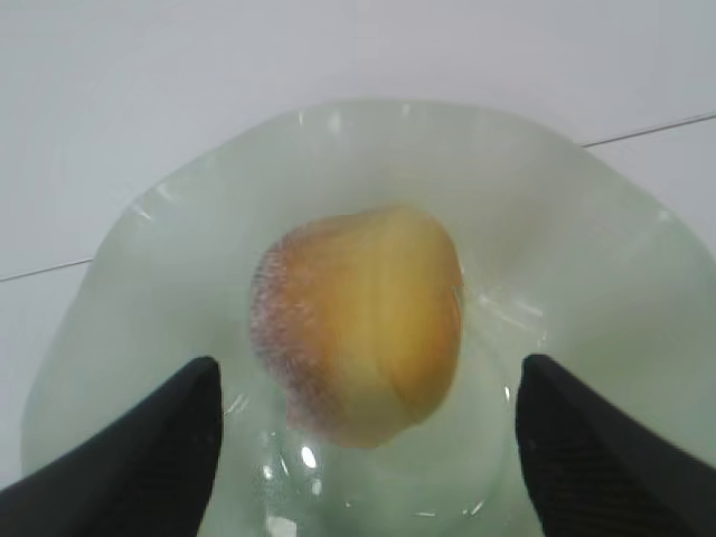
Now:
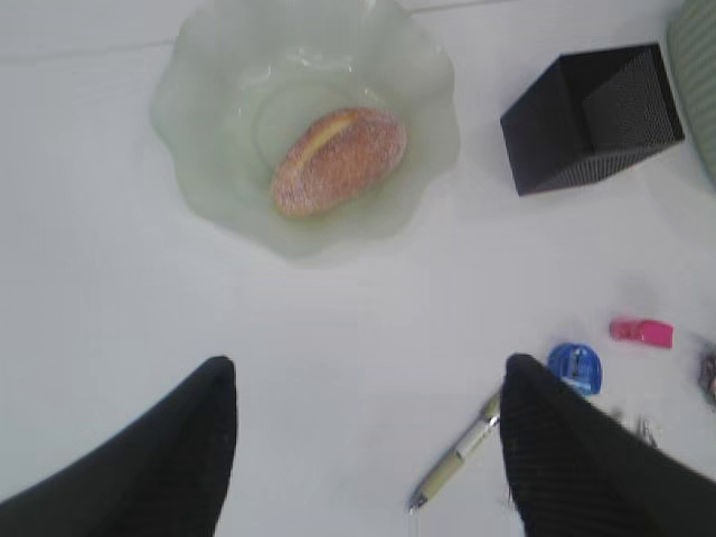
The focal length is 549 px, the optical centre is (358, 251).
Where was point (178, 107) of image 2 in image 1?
[92, 408]
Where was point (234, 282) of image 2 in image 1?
out of view
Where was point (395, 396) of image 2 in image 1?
out of view
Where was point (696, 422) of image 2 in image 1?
out of view
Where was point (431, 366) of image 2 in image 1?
out of view
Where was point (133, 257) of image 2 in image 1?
out of view
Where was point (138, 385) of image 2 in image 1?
out of view
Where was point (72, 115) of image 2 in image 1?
out of view
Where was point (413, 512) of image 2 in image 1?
out of view
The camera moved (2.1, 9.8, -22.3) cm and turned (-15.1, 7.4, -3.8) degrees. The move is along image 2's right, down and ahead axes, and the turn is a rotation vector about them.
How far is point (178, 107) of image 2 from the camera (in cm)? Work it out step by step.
Match in image 1: (92, 408)
Lens distortion: small
Without the rotation = (92, 408) rotated by (15.1, -7.4, 3.8) degrees = (4, 244)
Disparity in x = 4 - 178 = -174 px
Pixels from centre = 4 - 358 = -354 px
Depth = (focal length * move right - pixels from centre * move ahead) / disparity = (549 * 2.1 - (-354) * (-22.3)) / (-174) = (1152.9 - 7894.2) / (-174) = -6741.3 / (-174) = 38.7 cm
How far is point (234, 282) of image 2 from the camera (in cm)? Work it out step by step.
Match in image 1: out of view, so can't triangulate
Depth by eye ~ 41.9 cm
